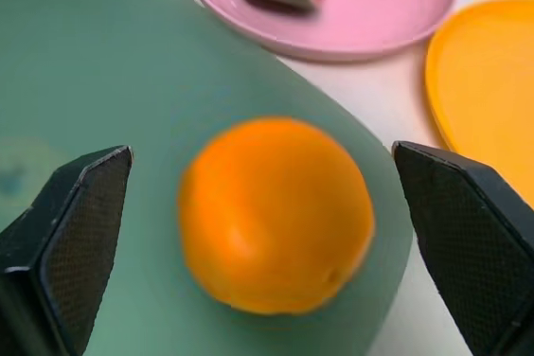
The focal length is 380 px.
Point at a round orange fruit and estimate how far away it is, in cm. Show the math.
Position in the image: (275, 213)
Edges: (179, 216), (374, 216)
Apparent span = 374 - 179 = 195 px
Physical span ≈ 6.6 cm
Distance from the camera = focal length · physical span / apparent span = 380 · 6.6 / 195 = 12.9 cm
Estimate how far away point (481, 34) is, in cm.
25.6
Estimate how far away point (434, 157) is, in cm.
8.2
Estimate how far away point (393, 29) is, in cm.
25.1
